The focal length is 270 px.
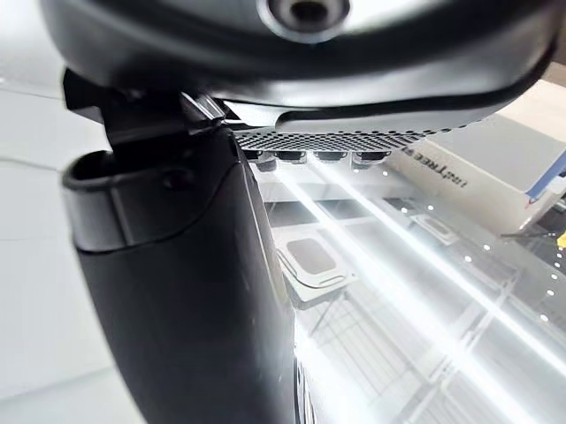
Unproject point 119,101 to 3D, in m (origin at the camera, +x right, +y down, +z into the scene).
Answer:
(-0.033, -0.023, 0.052)

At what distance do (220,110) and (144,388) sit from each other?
70mm

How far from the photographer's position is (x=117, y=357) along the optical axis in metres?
0.065

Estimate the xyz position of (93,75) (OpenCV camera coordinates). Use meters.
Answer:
(-0.037, -0.027, 0.050)

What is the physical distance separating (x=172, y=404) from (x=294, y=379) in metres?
0.050

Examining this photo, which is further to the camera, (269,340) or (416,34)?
(269,340)

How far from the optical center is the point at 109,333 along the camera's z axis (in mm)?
63

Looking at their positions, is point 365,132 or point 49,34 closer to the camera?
point 49,34

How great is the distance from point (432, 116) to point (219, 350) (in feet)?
0.243

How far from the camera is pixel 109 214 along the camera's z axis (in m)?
0.049

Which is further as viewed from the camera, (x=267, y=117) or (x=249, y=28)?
(x=267, y=117)

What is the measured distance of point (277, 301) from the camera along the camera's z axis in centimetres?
8.5

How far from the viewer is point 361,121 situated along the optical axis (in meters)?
0.066

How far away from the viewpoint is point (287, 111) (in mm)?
64

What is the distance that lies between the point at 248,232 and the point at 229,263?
11 mm

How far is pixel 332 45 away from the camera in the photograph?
47mm

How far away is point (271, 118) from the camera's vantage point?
0.223 feet

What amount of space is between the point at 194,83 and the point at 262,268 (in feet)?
0.158

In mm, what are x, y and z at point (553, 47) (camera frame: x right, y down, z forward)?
(48, -31, 47)

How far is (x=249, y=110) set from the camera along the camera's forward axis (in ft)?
0.211

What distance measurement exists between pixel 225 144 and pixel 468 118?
0.058 meters
